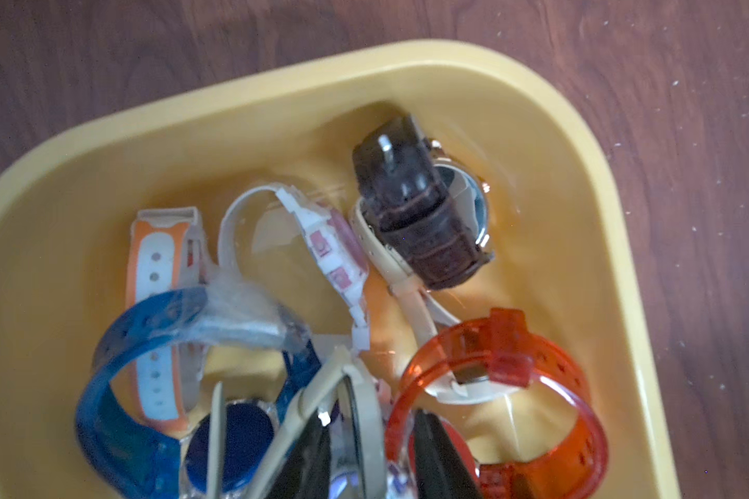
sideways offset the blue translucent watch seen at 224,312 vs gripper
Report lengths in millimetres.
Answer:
left by 44 mm
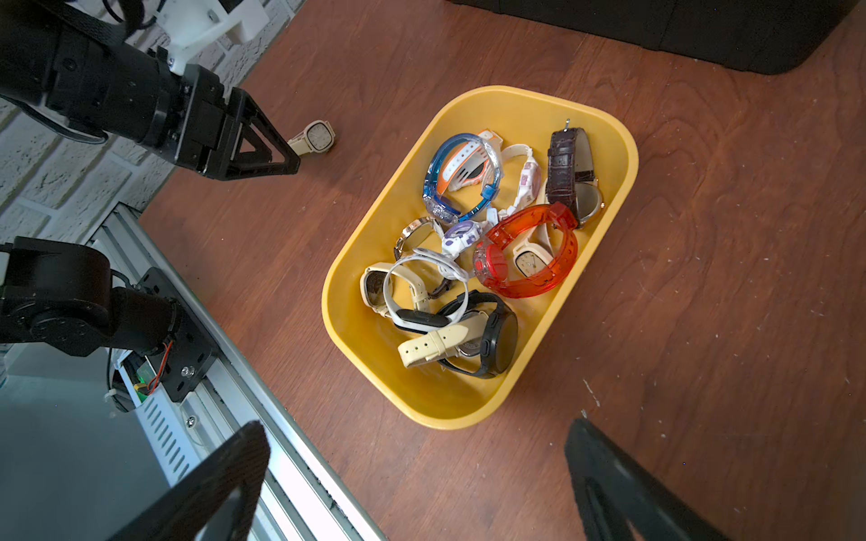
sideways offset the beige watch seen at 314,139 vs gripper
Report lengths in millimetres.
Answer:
left by 141 mm
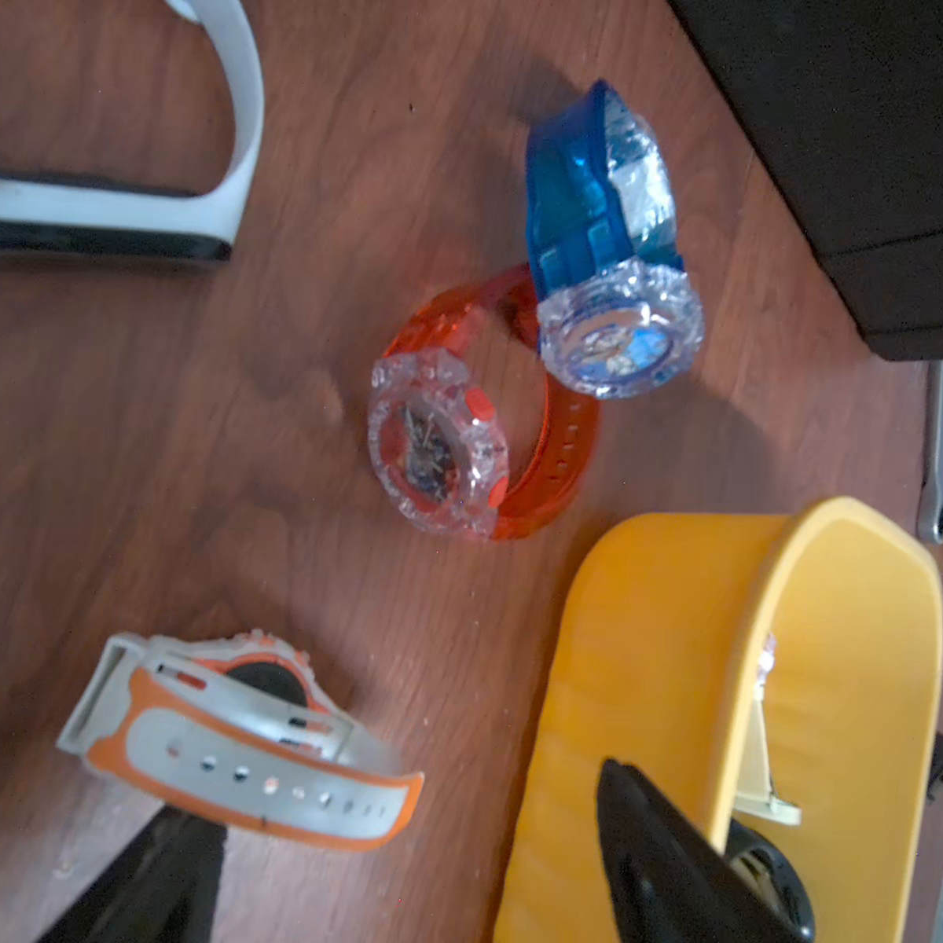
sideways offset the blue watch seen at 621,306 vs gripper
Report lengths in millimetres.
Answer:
right by 42 mm
